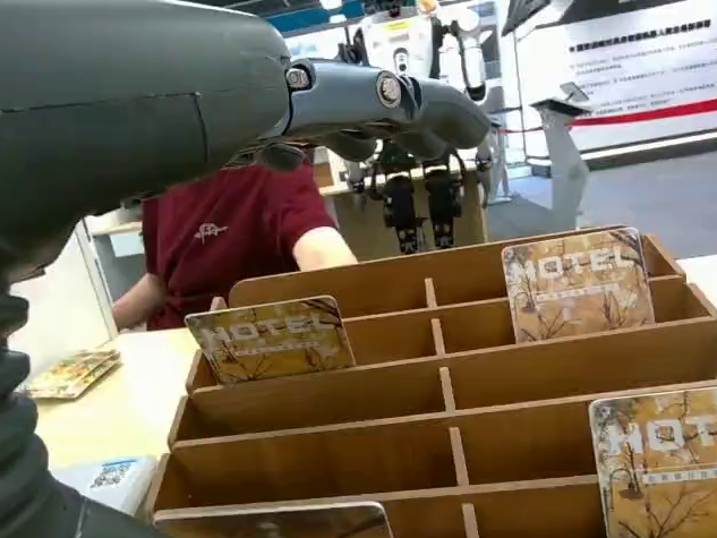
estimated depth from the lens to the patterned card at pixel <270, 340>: 16.4 centimetres
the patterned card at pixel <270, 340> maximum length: 5.1 centimetres
